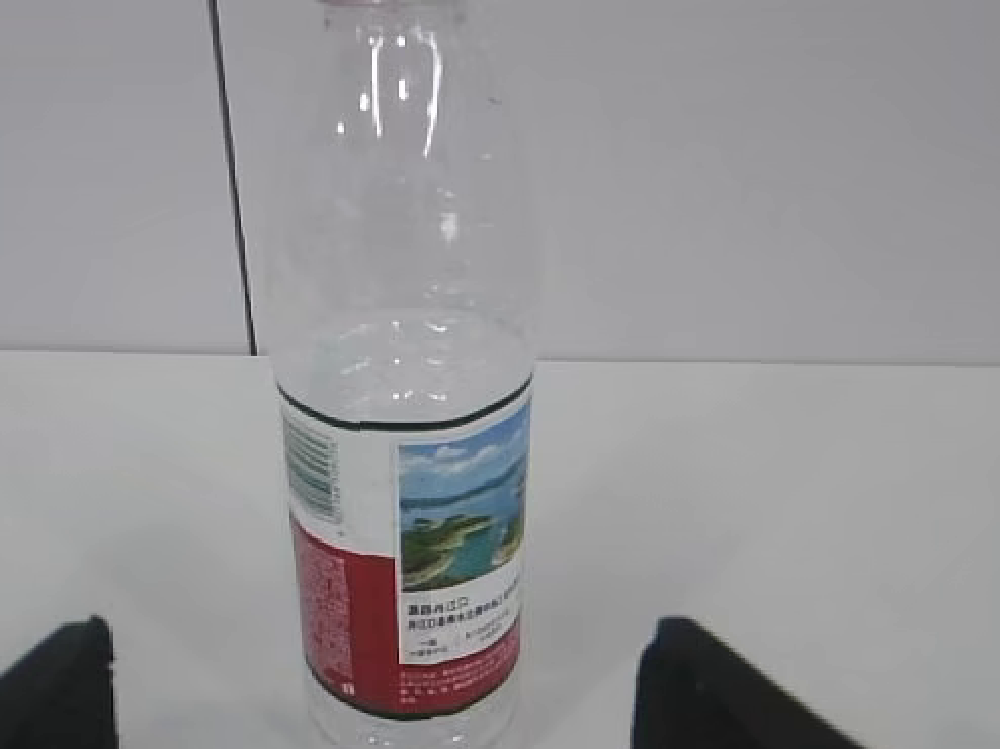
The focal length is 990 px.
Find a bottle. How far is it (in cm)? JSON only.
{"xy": [401, 272], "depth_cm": 20.7}
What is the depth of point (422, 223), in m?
0.20
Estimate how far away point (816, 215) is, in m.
0.45
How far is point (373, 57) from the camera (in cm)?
19.0
